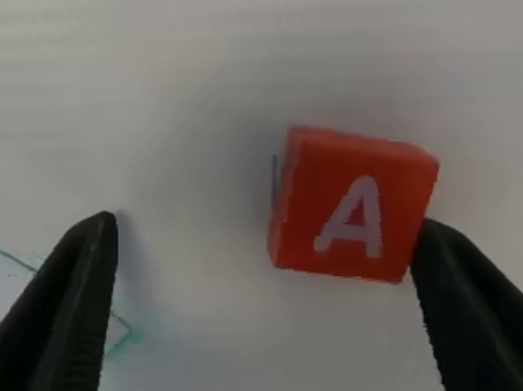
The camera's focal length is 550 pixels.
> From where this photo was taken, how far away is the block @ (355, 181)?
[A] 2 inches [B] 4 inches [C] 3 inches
B
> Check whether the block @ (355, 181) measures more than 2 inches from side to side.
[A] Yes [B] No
B
